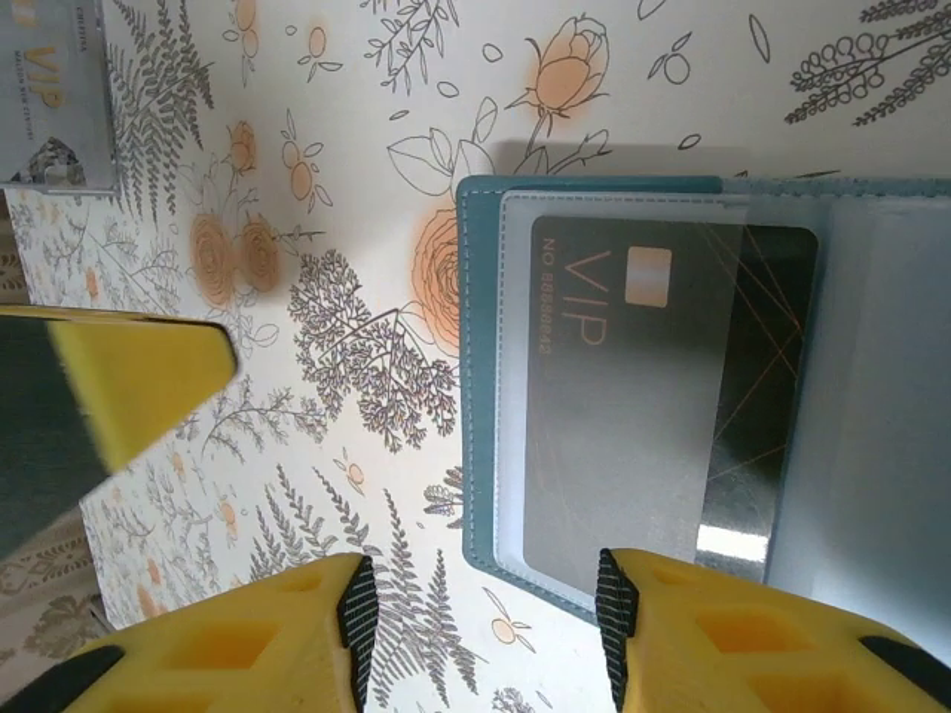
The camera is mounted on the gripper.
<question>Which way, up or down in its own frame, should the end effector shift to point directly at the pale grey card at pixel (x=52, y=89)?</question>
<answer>up</answer>
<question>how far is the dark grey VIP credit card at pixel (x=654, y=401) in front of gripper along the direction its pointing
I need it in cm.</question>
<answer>2.9 centimeters</answer>
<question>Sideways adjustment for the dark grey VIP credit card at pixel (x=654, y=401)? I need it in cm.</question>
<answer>right: 3.3 centimeters</answer>
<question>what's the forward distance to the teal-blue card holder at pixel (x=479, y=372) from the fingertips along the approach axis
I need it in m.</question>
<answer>0.059 meters</answer>
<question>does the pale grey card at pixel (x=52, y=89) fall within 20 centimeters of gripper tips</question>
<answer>no</answer>
